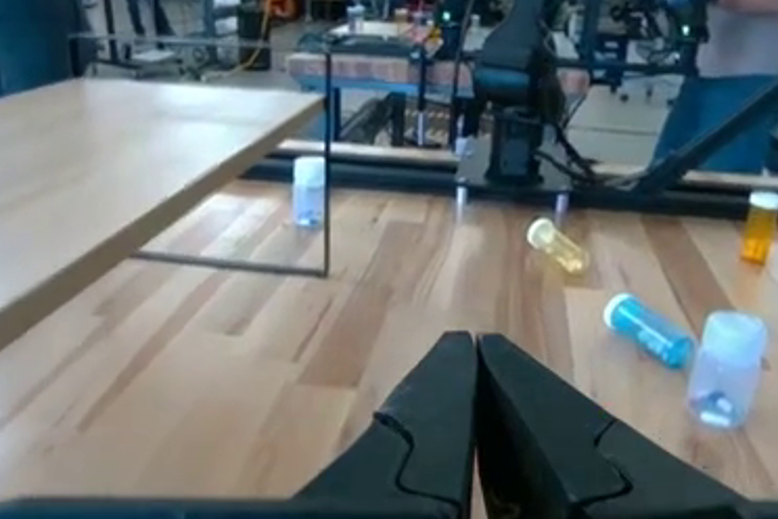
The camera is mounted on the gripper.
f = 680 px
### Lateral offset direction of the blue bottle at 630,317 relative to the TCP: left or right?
Right

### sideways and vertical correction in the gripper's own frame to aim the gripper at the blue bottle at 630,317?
5.3 inches to the right; 6.0 inches down

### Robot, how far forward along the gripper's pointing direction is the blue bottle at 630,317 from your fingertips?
About 13.2 inches

